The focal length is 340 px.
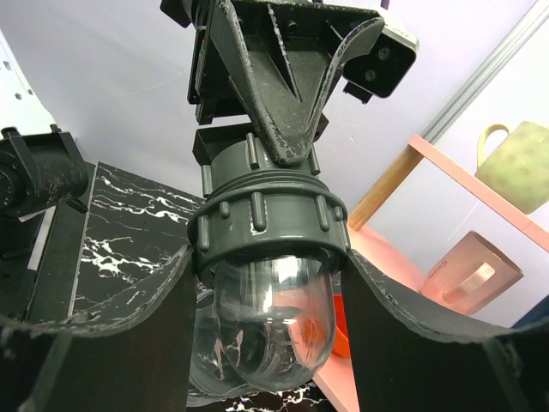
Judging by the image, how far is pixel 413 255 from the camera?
2.727 ft

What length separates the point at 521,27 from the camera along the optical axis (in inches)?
29.40

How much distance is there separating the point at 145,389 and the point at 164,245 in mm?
488

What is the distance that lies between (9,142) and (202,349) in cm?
27.3

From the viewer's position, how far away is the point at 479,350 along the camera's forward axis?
0.050 metres

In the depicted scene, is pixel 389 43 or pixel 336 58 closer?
pixel 336 58

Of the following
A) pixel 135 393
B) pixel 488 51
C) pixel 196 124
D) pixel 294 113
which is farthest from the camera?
pixel 488 51

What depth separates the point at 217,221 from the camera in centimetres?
11.9

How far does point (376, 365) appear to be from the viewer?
9.7 centimetres

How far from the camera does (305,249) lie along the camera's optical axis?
117 mm

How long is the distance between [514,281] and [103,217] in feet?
1.856

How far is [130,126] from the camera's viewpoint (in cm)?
63.4

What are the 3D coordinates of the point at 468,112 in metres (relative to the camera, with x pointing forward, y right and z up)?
(0.817, 0.468, 0.239)

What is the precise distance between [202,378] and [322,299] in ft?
0.210

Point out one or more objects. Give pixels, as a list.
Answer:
- clear fitting (271, 330)
- ribbed dark ring (271, 227)

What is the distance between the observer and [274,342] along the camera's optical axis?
0.114m

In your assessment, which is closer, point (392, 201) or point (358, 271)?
point (358, 271)

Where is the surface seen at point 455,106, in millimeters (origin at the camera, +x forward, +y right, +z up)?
(817, 437, 254)
